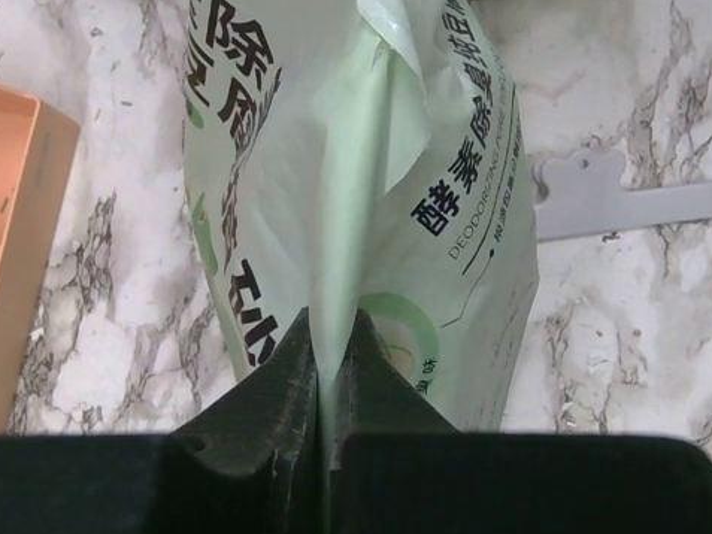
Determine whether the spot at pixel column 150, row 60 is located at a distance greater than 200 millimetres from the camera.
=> yes
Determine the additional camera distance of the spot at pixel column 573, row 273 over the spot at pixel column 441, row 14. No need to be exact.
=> 220 millimetres
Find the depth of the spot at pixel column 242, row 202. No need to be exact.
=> 159 millimetres
